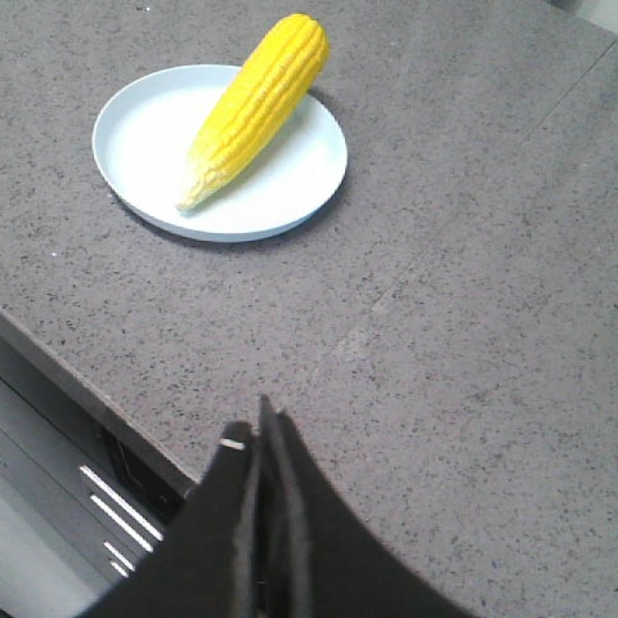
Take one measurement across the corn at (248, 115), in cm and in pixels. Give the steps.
Real size ≈ 4.5 cm
Edges: (222, 97), (274, 134)
Size in pixels = sqrt((274 - 222)^2 + (134 - 97)^2) = 64 px
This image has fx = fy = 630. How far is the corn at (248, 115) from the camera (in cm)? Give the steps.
Distance = focal length * real size / size in pixels = 630 * 4.5 / 64 = 44.3 cm
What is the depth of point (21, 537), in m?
1.116
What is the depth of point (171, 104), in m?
0.506
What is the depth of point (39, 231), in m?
0.421
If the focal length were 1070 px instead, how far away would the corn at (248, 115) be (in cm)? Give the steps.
Distance = focal length * real size / size in pixels = 1070 * 4.5 / 64 = 75.2 cm
